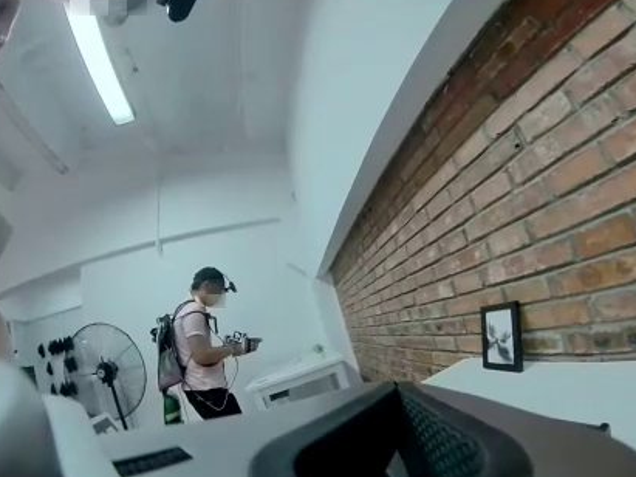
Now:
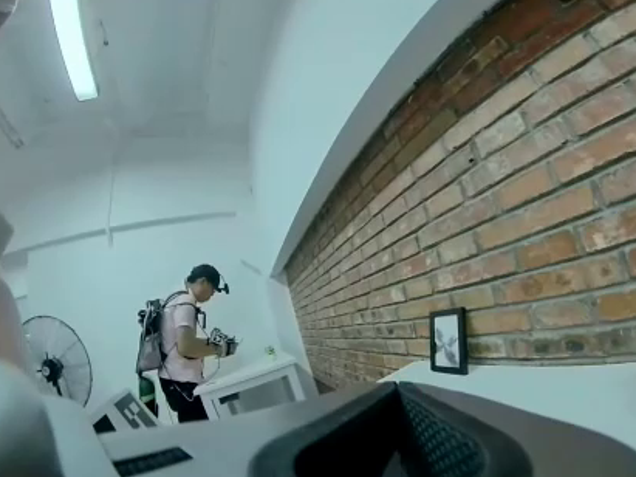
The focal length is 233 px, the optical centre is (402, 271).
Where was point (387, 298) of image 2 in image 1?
[435, 294]
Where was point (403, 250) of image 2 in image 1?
[449, 244]
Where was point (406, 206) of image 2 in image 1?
[450, 199]
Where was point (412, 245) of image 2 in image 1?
[459, 238]
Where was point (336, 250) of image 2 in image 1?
[380, 248]
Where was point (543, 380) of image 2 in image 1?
[604, 376]
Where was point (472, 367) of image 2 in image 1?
[528, 364]
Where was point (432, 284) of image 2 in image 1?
[482, 277]
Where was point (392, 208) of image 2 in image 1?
[436, 202]
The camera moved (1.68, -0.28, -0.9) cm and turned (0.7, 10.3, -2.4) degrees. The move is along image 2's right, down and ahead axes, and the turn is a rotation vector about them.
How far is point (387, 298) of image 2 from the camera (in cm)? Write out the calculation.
Same point in image 1: (435, 294)
Lens distortion: small
With the camera's turn undone = (435, 294) rotated by (-0.7, -10.3, 2.4) degrees = (392, 297)
Parallax in x = 392 - 387 = 5 px, too small to triangulate
Depth: about 77.5 cm
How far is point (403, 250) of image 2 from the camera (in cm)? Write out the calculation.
Same point in image 1: (449, 244)
Lens distortion: small
With the camera's turn undone = (449, 244) rotated by (-0.7, -10.3, 2.4) degrees = (407, 248)
Parallax in x = 407 - 403 = 4 px, too small to triangulate
Depth: about 67.6 cm
